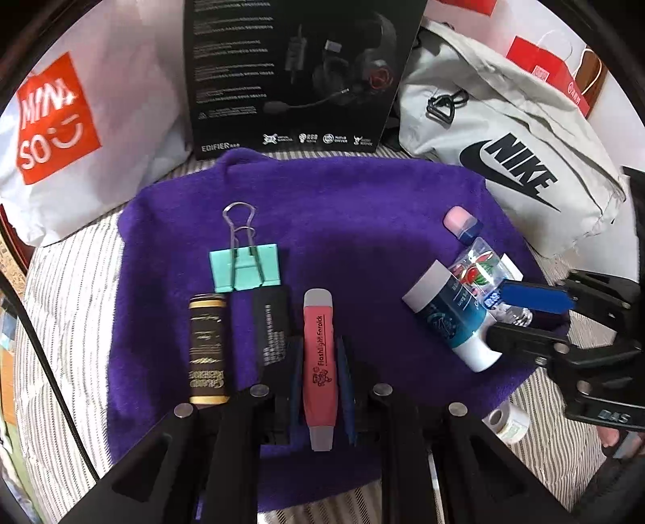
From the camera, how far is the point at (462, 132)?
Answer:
20.4 cm
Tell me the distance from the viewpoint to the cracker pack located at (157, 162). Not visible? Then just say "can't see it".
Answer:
can't see it
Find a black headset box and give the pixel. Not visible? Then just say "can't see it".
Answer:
(298, 72)
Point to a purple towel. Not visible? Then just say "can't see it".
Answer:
(363, 210)
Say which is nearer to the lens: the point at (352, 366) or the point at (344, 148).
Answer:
the point at (352, 366)
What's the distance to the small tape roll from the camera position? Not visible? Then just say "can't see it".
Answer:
11.9 cm
